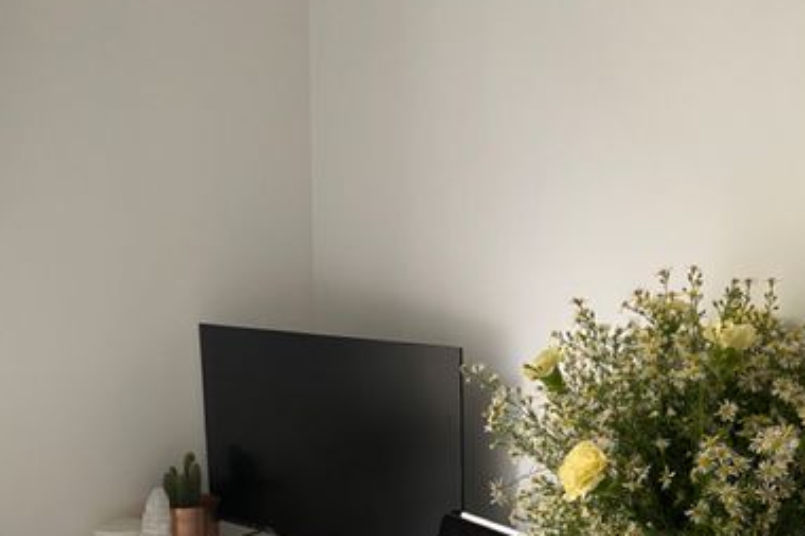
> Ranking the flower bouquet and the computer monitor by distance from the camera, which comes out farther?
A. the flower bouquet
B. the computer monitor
B
